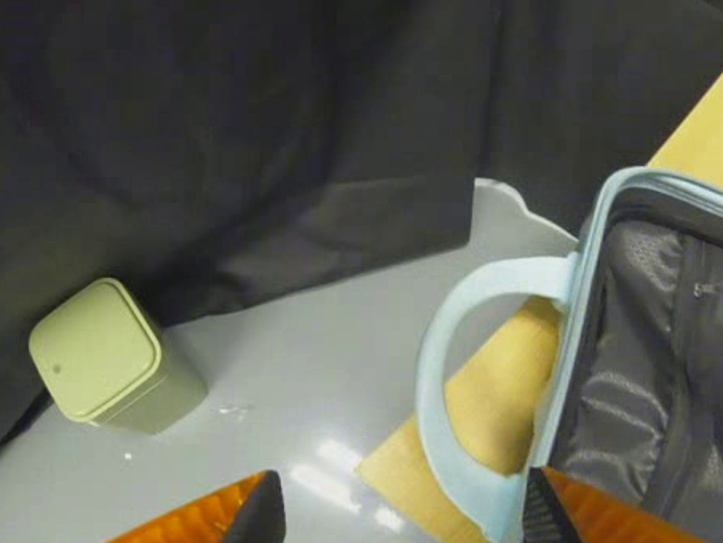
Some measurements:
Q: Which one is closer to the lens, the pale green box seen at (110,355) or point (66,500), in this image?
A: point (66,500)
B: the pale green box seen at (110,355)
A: B
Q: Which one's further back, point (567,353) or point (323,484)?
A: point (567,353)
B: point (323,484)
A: B
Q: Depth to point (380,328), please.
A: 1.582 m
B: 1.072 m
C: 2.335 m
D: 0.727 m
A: B
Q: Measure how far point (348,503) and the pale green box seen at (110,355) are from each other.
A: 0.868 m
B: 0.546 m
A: B
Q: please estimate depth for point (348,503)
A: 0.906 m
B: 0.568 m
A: A
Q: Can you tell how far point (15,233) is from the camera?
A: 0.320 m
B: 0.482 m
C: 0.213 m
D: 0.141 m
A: B
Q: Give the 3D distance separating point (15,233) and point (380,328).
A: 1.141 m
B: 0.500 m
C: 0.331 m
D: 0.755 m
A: D
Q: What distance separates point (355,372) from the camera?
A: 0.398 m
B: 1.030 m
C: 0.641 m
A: B
